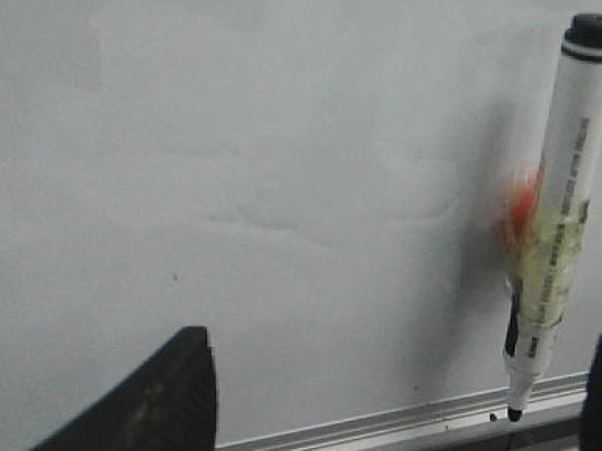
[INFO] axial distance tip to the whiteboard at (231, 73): 0.063 m
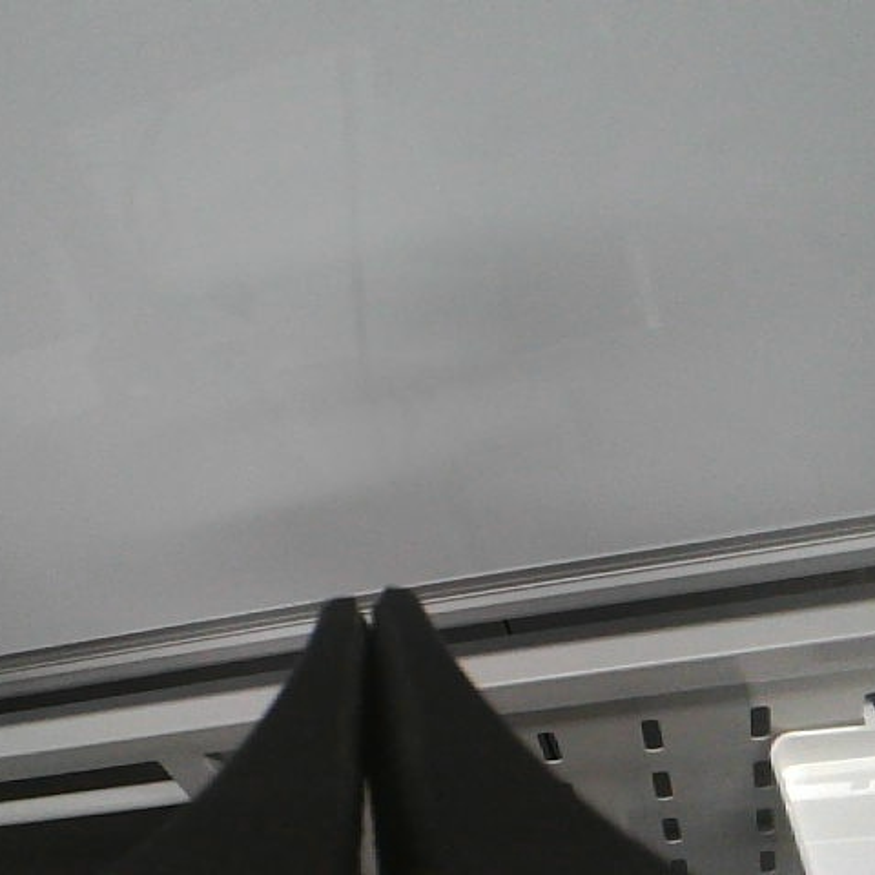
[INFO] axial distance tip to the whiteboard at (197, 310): 0.145 m
